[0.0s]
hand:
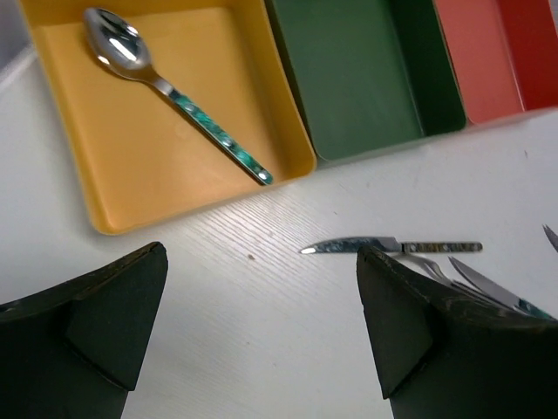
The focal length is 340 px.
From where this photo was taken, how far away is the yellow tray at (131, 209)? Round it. Around 30 cm.
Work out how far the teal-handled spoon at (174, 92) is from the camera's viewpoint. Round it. Around 31 cm.
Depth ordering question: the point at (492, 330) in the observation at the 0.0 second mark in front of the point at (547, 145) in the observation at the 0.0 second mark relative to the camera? Yes.
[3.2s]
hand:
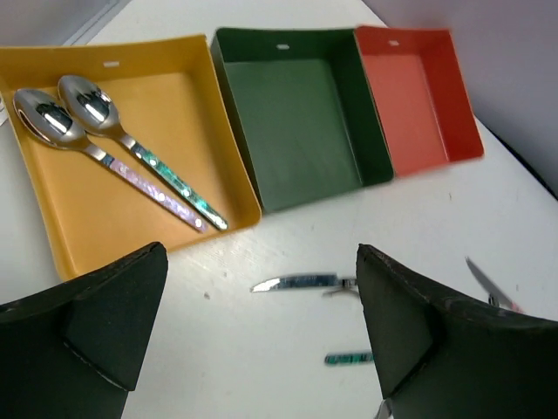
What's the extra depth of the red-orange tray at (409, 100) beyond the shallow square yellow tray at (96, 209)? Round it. Around 20 cm.
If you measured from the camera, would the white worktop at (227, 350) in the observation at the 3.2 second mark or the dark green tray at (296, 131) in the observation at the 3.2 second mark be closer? The white worktop.
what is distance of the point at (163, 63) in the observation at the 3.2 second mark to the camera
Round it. Around 36 cm.
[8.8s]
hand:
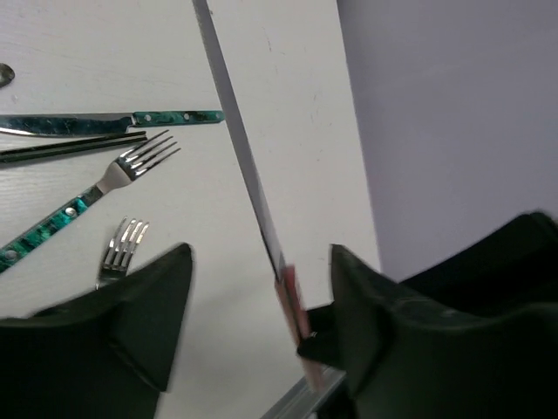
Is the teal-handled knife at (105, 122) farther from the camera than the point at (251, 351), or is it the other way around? The point at (251, 351).
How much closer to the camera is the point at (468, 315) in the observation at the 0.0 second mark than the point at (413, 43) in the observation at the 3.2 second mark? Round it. 43 cm.
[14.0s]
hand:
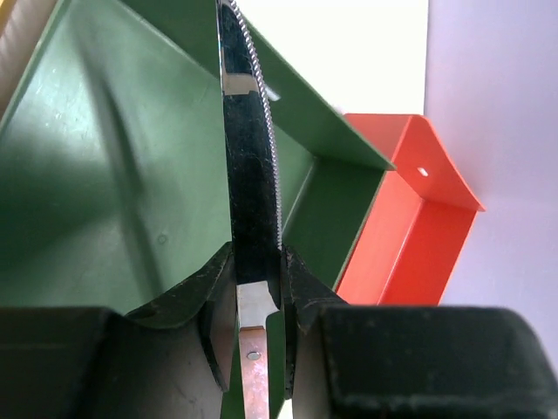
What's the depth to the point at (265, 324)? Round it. Around 14 cm.
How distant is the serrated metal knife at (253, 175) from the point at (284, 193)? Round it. Around 13 cm.
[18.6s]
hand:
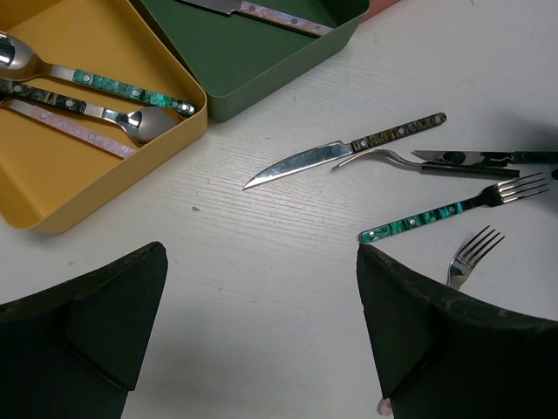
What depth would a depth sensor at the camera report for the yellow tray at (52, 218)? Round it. Around 27 cm.
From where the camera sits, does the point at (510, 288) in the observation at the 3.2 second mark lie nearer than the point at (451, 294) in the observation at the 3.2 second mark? No.
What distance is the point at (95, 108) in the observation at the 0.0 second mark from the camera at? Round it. Around 30 cm.
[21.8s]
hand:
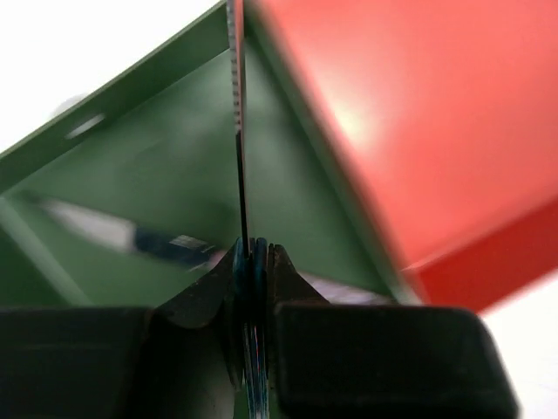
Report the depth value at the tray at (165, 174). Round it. Around 20 cm.
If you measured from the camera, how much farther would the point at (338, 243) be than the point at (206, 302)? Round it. Around 13 cm.
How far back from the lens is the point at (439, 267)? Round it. Around 21 cm.
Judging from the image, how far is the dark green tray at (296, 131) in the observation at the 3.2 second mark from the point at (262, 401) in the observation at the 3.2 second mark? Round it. Around 32 cm.
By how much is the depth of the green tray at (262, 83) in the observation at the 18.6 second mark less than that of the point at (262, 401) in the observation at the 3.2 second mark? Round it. 6 cm.
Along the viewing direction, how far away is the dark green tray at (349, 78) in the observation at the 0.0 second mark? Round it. Around 38 cm.
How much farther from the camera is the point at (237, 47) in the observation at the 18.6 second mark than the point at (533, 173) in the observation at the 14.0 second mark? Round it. 5 cm.
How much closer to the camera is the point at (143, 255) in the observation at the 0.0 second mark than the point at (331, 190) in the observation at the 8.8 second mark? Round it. 47 cm.
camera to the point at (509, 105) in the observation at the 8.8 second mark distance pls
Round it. Around 60 cm.
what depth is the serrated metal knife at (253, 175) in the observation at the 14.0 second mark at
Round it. Around 12 cm.
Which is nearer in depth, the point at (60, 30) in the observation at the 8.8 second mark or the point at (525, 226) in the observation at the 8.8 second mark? The point at (525, 226) in the observation at the 8.8 second mark.
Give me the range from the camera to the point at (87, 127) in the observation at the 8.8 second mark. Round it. Around 27 cm.
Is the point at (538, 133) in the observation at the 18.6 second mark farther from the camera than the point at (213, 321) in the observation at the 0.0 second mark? Yes.
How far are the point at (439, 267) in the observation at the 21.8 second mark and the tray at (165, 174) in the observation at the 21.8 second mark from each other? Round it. Around 18 cm.
